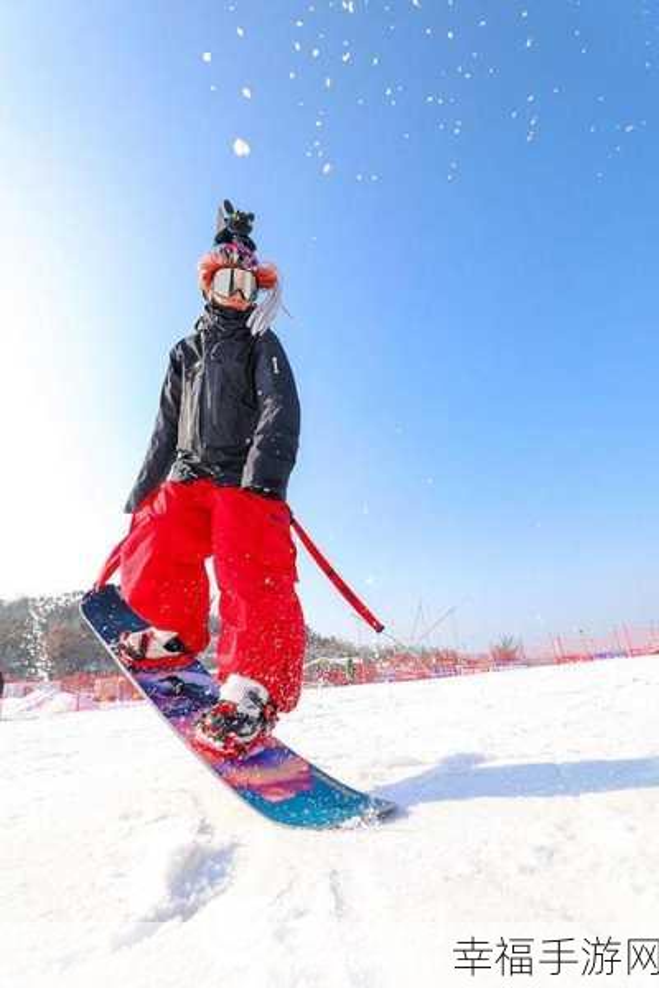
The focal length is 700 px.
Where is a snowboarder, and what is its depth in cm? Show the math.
Pixel: (224, 501)
Edges: (219, 748), (229, 205)
Apparent size = sqrt((229 - 219)^2 + (748 - 205)^2) = 543 px
True size: about 182.2 cm
Distance from the camera = focal length * true size / apparent size = 700 * 182.2 / 543 = 234.9 cm
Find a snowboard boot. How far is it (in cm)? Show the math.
Pixel: (238, 718)
Edges: (211, 748), (264, 687)
Apparent size = sqrt((264 - 211)^2 + (748 - 687)^2) = 81 px
True size: about 22.0 cm
Distance from the camera = focal length * true size / apparent size = 700 * 22.0 / 81 = 190.1 cm
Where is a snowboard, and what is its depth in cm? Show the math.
Pixel: (249, 771)
Edges: (81, 610), (361, 824)
Apparent size = sqrt((361 - 81)^2 + (824 - 610)^2) = 352 px
True size: about 93.8 cm
Distance from the camera = focal length * true size / apparent size = 700 * 93.8 / 352 = 186.5 cm
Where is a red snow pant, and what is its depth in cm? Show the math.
Pixel: (238, 577)
Edges: (155, 491), (299, 697)
Apparent size = sqrt((299 - 155)^2 + (697 - 491)^2) = 251 px
True size: about 78.4 cm
Distance from the camera = focal length * true size / apparent size = 700 * 78.4 / 251 = 218.6 cm
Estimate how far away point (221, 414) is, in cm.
245.0
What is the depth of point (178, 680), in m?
2.321
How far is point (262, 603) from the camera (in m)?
2.027
